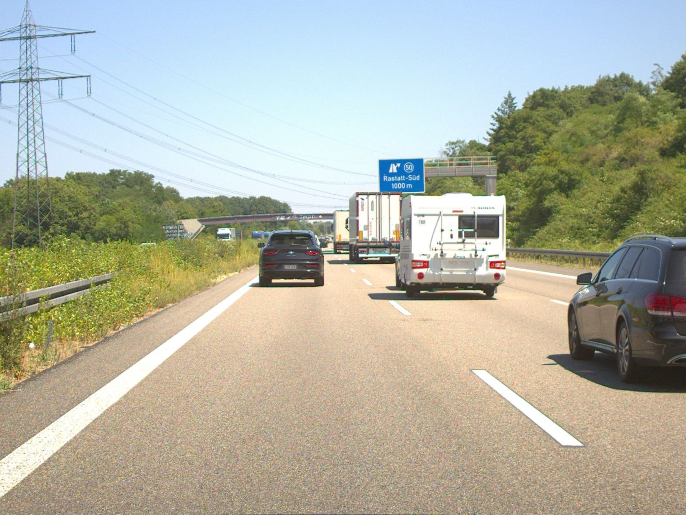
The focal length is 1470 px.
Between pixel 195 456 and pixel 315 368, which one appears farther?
pixel 315 368

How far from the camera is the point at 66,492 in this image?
29.0ft

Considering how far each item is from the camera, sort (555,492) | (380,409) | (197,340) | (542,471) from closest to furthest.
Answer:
(555,492) < (542,471) < (380,409) < (197,340)

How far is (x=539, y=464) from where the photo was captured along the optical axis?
9.78 metres

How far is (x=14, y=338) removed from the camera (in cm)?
1596

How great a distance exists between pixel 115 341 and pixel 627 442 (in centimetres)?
1145

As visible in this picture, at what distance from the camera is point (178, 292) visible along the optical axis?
31895 millimetres

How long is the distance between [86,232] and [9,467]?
19.8m

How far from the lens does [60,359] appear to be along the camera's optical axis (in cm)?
1769

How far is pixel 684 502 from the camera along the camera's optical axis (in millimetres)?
8512

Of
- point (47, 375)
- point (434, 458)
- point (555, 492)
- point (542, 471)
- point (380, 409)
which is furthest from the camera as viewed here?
point (47, 375)

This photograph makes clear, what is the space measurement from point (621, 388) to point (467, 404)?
6.92 ft

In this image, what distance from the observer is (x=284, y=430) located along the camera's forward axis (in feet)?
38.3

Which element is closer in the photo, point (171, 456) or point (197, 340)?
point (171, 456)

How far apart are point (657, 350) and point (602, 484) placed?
5279 millimetres

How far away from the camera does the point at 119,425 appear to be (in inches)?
464

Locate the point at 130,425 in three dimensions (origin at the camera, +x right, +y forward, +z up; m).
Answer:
(-1.72, 11.89, -1.35)

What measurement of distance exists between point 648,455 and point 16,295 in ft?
33.2

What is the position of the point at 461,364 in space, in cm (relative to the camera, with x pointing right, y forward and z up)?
(139, 1731, -125)

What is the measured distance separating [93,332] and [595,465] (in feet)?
40.9

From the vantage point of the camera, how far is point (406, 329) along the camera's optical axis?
23.5 metres

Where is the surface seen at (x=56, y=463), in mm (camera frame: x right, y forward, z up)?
(-1932, 9900, -1379)

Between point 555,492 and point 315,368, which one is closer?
point 555,492
